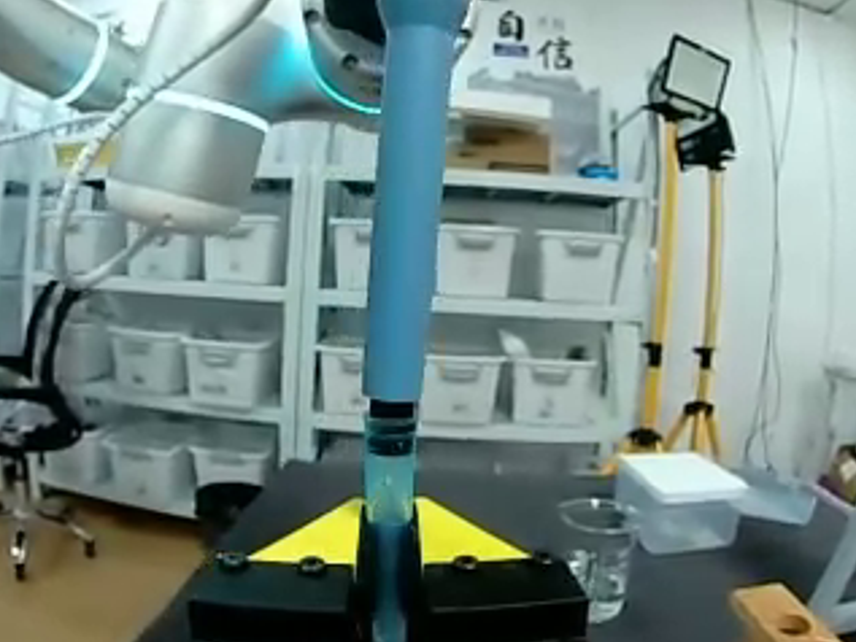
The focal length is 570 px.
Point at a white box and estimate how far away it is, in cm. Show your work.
Position in the image: (581, 260)
Endpoints: (579, 233), (579, 300)
Span in the image = 300 - 233 = 67 px
Physical span ≈ 22.4 cm
Depth = focal length * physical span / span in the image = 570 * 22.4 / 67 = 190.6 cm
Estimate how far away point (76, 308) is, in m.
2.225
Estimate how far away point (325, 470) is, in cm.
70.3
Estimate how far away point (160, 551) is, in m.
1.773
